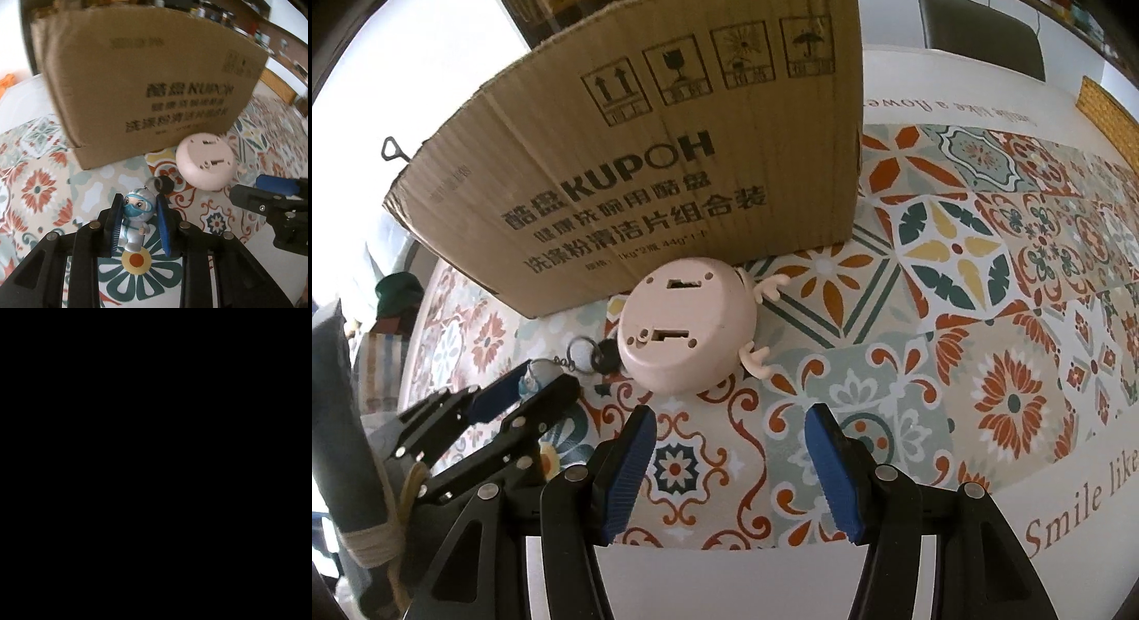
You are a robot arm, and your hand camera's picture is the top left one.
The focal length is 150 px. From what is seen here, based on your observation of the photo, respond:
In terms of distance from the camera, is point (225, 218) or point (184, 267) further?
point (225, 218)

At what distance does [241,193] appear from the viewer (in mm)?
105

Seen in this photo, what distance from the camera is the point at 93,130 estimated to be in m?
0.109

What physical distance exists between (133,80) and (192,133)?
0.112m

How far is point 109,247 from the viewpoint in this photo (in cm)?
6.3

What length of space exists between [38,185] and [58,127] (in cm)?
10.0

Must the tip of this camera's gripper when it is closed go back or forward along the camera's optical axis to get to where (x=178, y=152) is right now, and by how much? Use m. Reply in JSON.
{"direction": "forward", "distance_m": 0.027}

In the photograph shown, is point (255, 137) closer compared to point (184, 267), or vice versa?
point (184, 267)

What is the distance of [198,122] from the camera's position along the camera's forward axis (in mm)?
163

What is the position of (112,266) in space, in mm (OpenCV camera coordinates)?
(-36, 102, 99)

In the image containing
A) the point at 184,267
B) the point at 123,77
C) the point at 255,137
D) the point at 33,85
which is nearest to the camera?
the point at 184,267

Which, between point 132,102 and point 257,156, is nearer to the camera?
point 132,102

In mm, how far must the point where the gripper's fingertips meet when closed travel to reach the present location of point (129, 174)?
39

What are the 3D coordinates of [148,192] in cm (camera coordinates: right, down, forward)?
(-0.4, 3.1, 11.3)

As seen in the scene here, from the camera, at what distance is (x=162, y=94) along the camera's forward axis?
0.109 metres

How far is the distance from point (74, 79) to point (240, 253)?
0.440 ft

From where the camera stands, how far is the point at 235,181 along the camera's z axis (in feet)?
0.567

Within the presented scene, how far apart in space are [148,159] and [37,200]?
0.472 ft

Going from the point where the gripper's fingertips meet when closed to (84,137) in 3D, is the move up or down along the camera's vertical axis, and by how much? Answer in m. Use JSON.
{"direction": "up", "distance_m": 0.055}

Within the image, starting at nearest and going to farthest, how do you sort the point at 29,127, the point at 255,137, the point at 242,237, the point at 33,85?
1. the point at 242,237
2. the point at 29,127
3. the point at 255,137
4. the point at 33,85

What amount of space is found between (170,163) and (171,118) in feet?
0.192

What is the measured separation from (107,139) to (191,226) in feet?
0.322

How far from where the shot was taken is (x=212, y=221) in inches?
5.44

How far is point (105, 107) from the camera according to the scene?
9.8cm

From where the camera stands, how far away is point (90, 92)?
82mm

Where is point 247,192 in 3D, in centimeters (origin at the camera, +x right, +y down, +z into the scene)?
(7.8, 3.1, 9.9)

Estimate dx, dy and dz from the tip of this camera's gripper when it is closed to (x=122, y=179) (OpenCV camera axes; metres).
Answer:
(-0.021, -0.013, 0.026)
